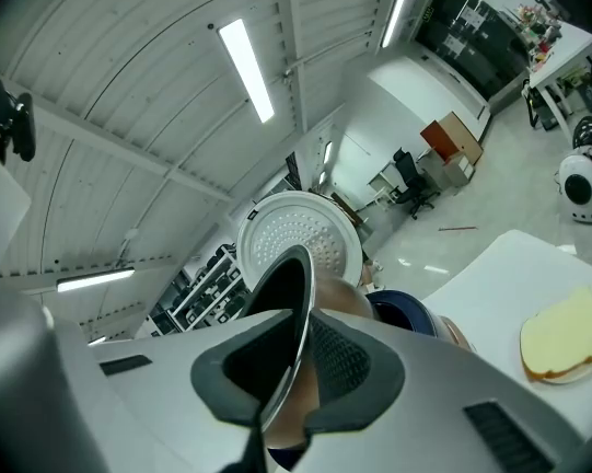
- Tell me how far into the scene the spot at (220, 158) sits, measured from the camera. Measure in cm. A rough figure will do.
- 225 cm
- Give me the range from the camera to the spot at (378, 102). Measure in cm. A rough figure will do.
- 223 cm
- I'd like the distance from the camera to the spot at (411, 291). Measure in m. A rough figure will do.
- 1.39 m
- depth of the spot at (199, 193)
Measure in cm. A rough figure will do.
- 251 cm
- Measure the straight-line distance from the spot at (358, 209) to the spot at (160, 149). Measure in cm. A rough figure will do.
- 433 cm
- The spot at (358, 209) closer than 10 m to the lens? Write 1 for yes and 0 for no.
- 1
